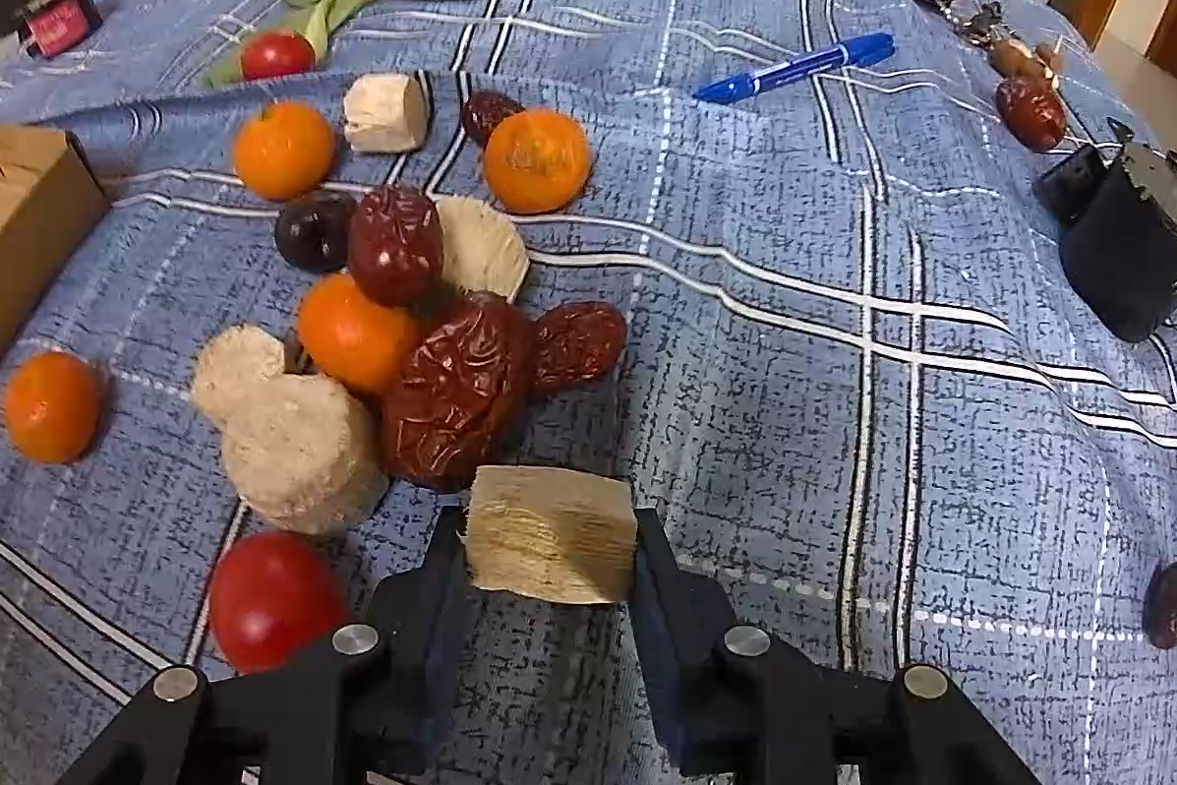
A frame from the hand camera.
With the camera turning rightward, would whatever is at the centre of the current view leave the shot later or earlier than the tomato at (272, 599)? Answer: later
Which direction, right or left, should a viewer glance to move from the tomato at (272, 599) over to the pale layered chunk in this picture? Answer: right
